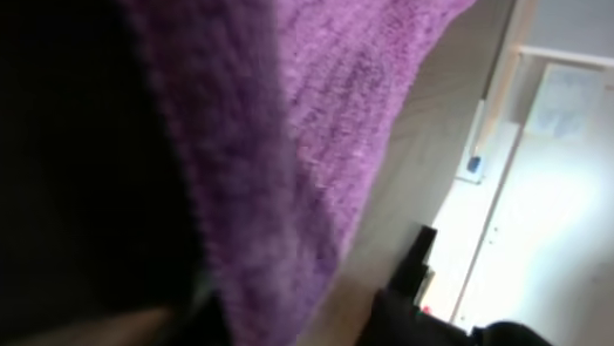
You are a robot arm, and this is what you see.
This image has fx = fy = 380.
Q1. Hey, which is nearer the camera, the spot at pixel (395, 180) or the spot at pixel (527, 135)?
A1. The spot at pixel (395, 180)

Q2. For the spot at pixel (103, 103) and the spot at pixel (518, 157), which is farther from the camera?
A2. The spot at pixel (518, 157)

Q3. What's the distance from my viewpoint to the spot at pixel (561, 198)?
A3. 298.8 centimetres

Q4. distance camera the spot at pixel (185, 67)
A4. 6.7 centimetres

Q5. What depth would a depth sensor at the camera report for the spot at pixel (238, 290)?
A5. 8.8 centimetres

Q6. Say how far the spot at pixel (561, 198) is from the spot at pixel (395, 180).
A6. 333.6 centimetres

